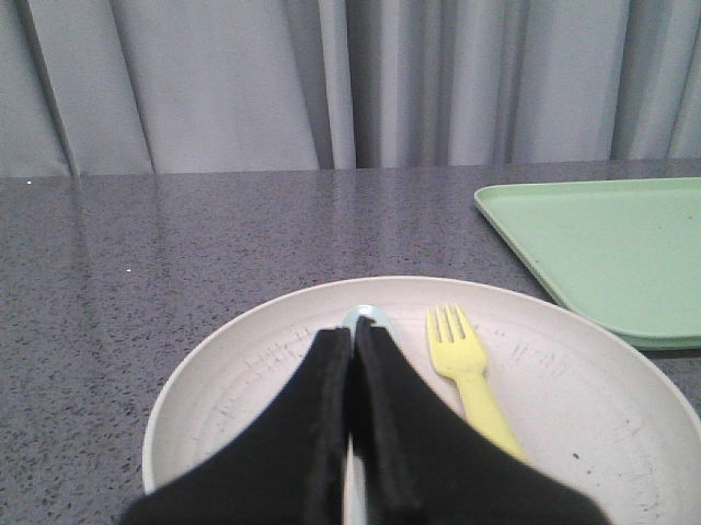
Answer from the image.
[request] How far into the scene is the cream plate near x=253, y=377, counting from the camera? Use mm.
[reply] Looks like 257 mm.
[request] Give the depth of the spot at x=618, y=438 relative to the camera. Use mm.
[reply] I'd say 214 mm.
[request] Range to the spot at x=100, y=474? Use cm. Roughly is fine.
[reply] Maybe 21 cm.
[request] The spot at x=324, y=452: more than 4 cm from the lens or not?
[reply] yes
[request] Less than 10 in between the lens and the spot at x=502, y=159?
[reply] no
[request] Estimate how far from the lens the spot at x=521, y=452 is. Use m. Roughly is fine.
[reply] 0.21 m from the camera.
